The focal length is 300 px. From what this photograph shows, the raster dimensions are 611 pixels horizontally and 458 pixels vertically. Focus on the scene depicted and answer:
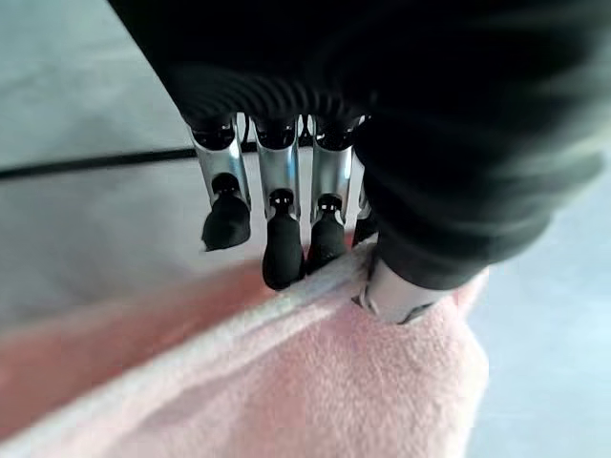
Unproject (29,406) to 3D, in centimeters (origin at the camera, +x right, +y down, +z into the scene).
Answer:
(-16.5, 9.3, 17.3)

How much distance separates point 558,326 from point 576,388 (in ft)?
0.26

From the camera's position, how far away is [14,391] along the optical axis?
17.2cm

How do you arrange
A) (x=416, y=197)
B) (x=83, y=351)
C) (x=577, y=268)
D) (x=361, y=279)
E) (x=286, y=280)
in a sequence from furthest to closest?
(x=577, y=268) > (x=83, y=351) > (x=286, y=280) > (x=361, y=279) > (x=416, y=197)

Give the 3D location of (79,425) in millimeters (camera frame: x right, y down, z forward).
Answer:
(-120, 92, 155)

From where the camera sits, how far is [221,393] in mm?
172

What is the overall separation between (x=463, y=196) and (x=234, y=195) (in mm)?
117

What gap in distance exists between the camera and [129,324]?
0.20 m

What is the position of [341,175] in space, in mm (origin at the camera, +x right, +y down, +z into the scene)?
(15, -36, 151)

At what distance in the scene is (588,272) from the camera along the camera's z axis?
0.29 m

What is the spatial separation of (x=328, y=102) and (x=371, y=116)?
1.9cm

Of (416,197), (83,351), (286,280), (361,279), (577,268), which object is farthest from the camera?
(577,268)

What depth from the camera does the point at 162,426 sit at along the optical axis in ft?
0.56

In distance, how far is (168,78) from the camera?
0.241ft

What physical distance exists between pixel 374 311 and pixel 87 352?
0.600ft

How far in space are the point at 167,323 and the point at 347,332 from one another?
117 mm

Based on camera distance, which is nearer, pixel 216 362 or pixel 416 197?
pixel 416 197

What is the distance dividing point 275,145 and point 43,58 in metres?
0.12

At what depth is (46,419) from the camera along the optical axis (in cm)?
16.0

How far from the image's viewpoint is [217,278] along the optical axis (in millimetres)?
199

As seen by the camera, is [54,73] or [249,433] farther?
[249,433]

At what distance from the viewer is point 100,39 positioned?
14.2cm

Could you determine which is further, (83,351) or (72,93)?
(83,351)
